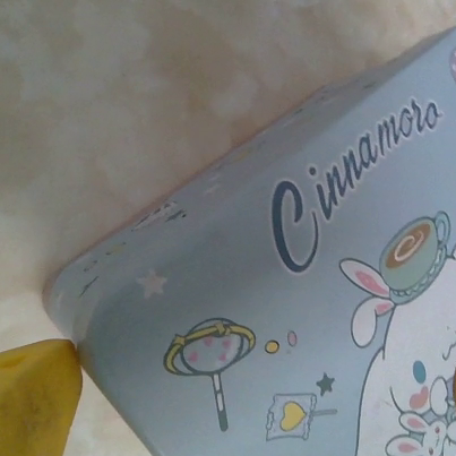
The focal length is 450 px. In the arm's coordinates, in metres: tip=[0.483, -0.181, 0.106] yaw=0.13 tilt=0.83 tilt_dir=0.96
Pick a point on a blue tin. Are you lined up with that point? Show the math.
Blue tin: at (362, 211)
Going straight down, the gripper lands at: (236, 354)
Gap right in the image ~ 0.040 m
Gap up in the image ~ 0.036 m
Image right, in the arm's axes = (cos(yaw), sin(yaw)) = (cos(0.13), sin(0.13)) = (0.992, 0.130)
Image up, in the arm's axes = (-sin(yaw), cos(yaw)) = (-0.130, 0.992)
Move = gap right * image right + gap up * image up = 0.040 * (0.992, 0.130) + 0.036 * (-0.130, 0.992) = (0.035, 0.041) m
Target = tip + move = (0.483, -0.181) + (0.035, 0.041) = (0.518, -0.140) m
Length of the move = sqrt(0.035**2 + 0.041**2) = 0.054 m
Lined up (within 0.02 m)? 0.054 >= 0.02, so no
